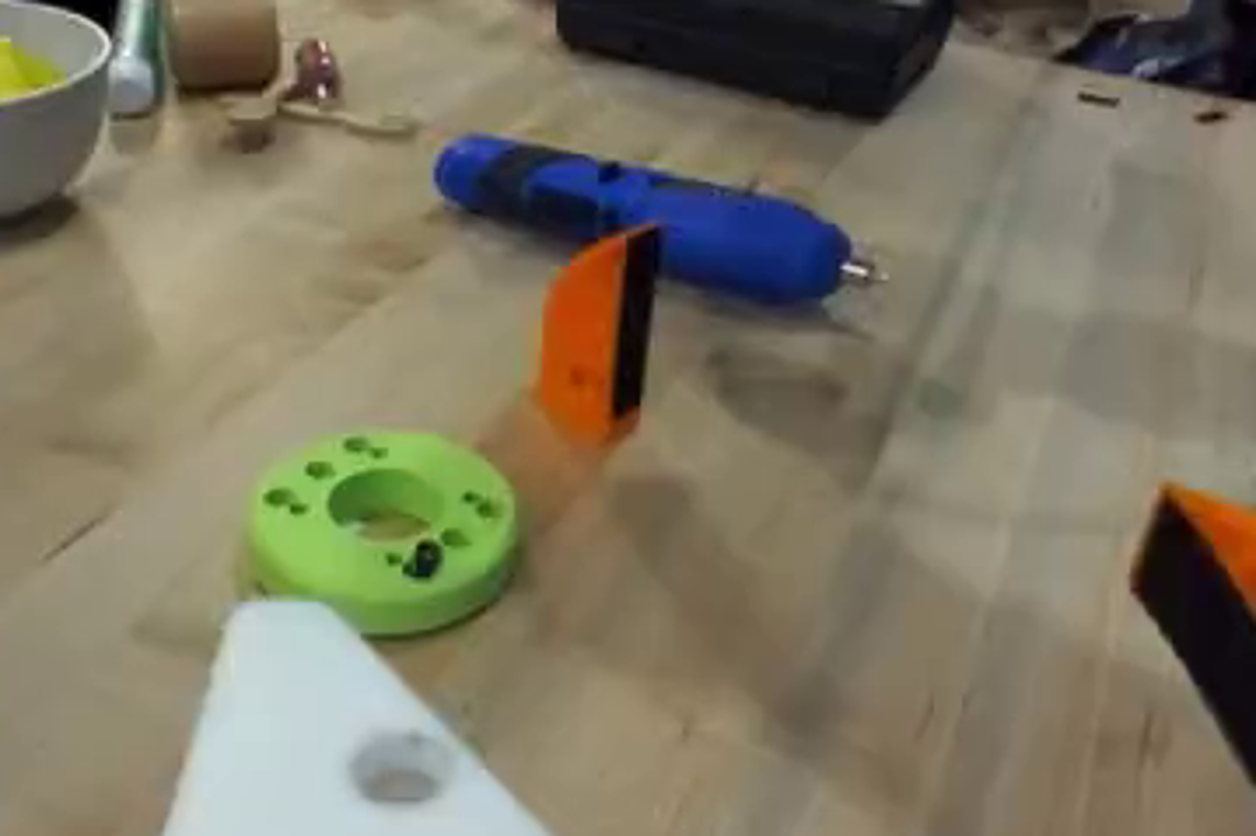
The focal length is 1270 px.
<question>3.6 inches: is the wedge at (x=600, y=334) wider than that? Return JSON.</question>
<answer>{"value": false}</answer>
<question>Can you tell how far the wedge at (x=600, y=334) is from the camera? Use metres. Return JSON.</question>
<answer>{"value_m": 0.472}</answer>
